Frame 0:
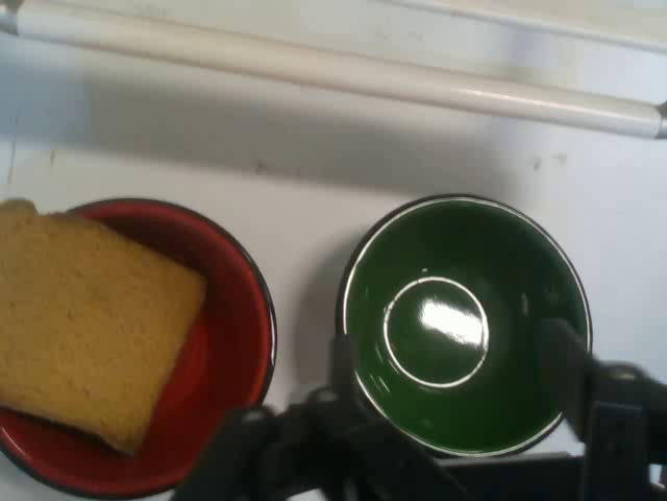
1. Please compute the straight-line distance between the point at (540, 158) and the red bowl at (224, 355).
0.27 m
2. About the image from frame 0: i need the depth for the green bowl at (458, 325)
0.43 m
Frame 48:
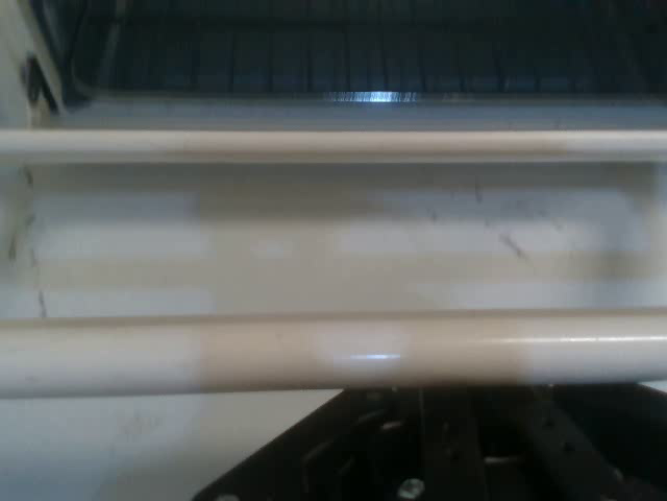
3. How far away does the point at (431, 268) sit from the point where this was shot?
0.36 m
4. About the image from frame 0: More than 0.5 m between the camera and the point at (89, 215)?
No
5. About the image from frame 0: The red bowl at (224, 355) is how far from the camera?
0.37 m
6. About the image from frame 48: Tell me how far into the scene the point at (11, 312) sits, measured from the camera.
0.33 m
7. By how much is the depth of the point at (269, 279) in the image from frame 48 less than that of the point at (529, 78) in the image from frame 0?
0.14 m
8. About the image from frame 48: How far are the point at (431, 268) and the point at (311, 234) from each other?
0.07 m
